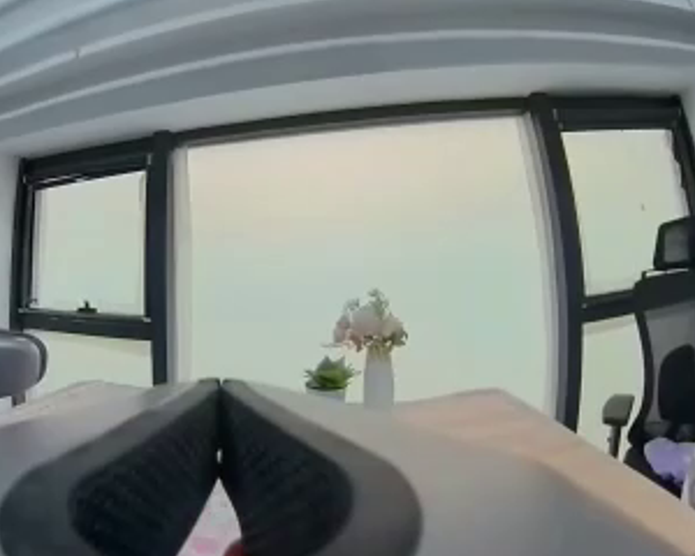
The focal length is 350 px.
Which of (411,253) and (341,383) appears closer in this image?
(341,383)

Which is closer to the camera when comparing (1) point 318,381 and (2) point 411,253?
(1) point 318,381

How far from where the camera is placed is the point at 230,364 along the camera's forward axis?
1500 millimetres

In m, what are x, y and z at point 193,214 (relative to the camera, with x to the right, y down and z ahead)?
(-0.691, -0.282, 1.472)

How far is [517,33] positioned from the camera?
117.4 cm

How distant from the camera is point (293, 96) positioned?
1.220m

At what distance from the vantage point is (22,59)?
77.9 cm

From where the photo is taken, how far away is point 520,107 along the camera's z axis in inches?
58.05

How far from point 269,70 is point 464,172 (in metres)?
0.916

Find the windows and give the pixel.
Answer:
(357,232)

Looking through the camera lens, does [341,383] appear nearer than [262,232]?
Yes

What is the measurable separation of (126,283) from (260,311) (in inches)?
26.24

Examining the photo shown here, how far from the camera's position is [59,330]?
1381 mm

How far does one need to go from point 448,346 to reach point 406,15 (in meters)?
1.296

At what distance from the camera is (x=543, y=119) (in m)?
1.440

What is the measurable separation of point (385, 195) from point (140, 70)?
1169 millimetres

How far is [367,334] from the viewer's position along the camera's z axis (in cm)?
86.1

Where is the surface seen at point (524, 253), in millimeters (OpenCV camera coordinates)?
(753, -83, 1528)
